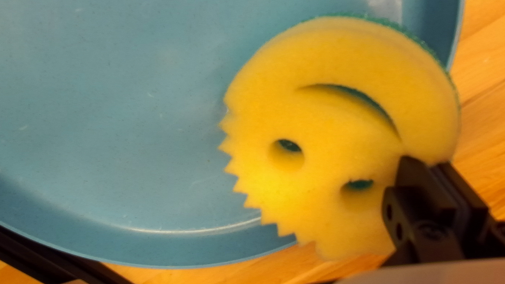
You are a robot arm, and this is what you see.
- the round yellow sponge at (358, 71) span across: 7.1 cm
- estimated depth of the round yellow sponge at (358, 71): 13.1 cm
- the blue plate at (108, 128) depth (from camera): 19.5 cm
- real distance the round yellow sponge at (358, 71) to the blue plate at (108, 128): 13.1 cm
